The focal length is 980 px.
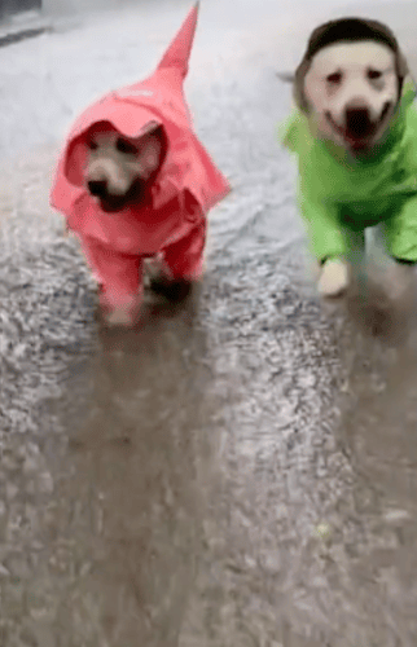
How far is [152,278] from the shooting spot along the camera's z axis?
3157 millimetres

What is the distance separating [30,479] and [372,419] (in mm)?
773

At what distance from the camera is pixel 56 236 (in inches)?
148

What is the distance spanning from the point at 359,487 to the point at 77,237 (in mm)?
2012

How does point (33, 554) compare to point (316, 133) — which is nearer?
point (33, 554)

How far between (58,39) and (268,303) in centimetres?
1034

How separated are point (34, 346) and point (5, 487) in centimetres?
75

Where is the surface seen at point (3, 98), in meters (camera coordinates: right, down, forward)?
(-1.55, -1.70, 7.47)

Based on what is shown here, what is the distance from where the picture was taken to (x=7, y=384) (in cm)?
252

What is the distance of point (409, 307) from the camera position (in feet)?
9.41

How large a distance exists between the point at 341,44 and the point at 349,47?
3 centimetres

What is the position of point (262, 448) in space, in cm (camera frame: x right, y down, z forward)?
(12, 27, 214)

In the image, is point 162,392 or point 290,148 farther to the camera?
point 290,148

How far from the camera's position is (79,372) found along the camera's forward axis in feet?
8.36

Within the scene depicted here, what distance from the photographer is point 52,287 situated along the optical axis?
10.5ft

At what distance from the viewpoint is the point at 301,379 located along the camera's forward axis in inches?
96.4

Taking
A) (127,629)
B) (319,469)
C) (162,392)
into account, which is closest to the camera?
(127,629)

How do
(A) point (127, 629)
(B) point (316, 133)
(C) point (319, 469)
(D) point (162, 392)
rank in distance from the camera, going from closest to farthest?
(A) point (127, 629), (C) point (319, 469), (D) point (162, 392), (B) point (316, 133)

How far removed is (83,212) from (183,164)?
1.02 ft

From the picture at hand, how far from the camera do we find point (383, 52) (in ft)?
8.81

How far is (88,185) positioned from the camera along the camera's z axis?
250cm

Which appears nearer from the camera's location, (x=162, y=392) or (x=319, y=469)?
(x=319, y=469)

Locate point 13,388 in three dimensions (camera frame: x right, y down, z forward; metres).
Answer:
(-0.49, 0.16, 2.49)
